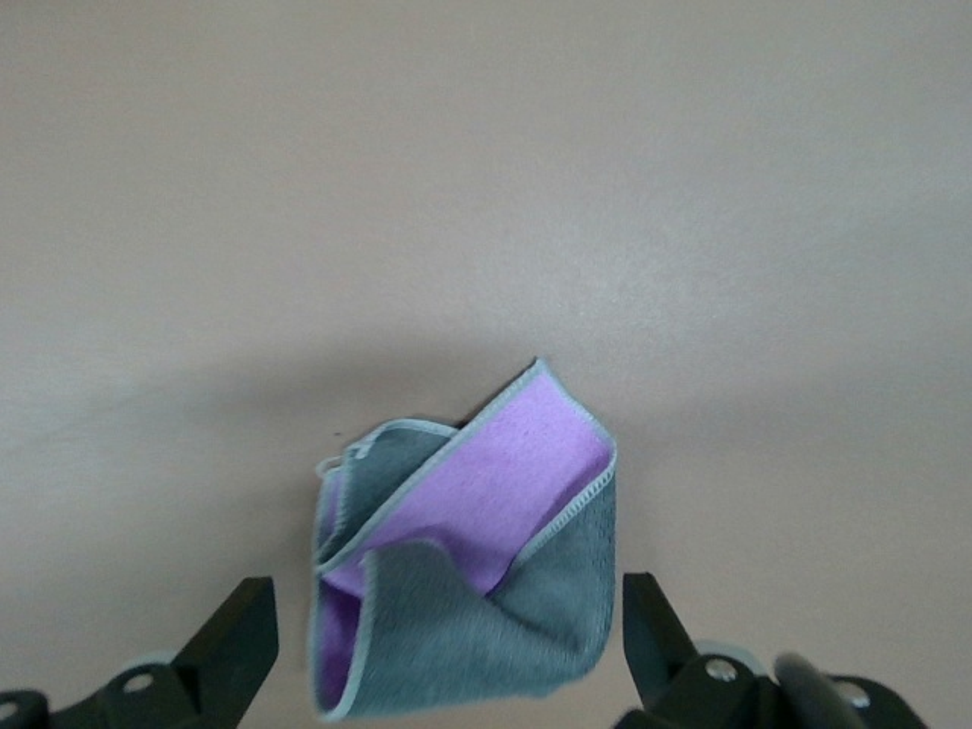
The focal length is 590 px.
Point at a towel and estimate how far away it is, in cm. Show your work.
Pixel: (463, 542)
Endpoints: (313, 551), (614, 523)
Apparent span = sqrt((614 - 313)^2 + (551 - 523)^2) = 302 px
Real span ≈ 14.5 cm
Depth = focal length * real span / apparent span = 590 * 14.5 / 302 = 28.3 cm
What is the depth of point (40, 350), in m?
0.285
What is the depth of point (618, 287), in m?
0.291
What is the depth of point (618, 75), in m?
0.285
